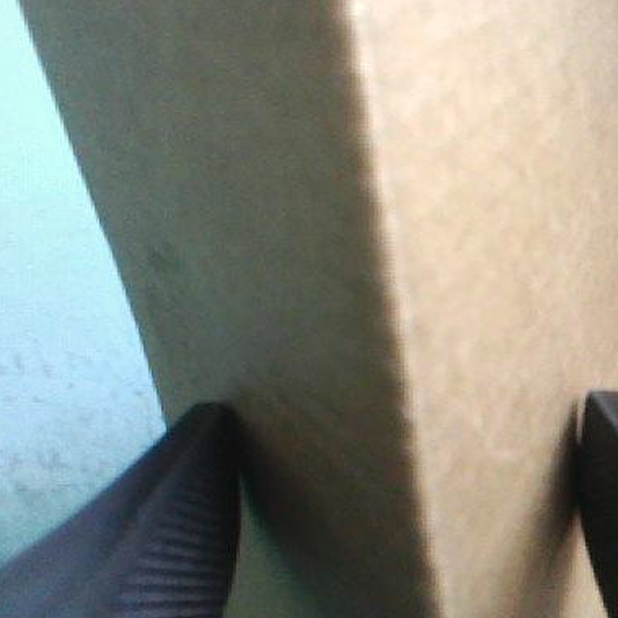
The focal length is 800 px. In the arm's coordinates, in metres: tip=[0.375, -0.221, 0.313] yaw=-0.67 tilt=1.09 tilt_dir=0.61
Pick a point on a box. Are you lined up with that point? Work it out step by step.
Box: pixel (426, 219)
Where the gripper would land, going straight down: (413, 455)
Offset right in the image ≈ -0.025 m
Offset up in the image ≈ -0.001 m
Image right, in the arm's axes = (cos(yaw), sin(yaw)) = (cos(-0.67), sin(-0.67)) = (0.784, -0.621)
Image up, in the arm's axes = (-sin(yaw), cos(yaw)) = (0.621, 0.784)
Move = offset right × image right + offset up × image up = -0.025 × (0.784, -0.621) + (-0.001) × (0.621, 0.784) = (-0.020, 0.015) m
New position = tip + move = (0.375, -0.221) + (-0.020, 0.015) = (0.355, -0.206) m
Length of the move = √((-0.020)² + 0.015²) = 0.025 m
Lined up (within 0.02 m)? 0.025 ≥ 0.02, so no
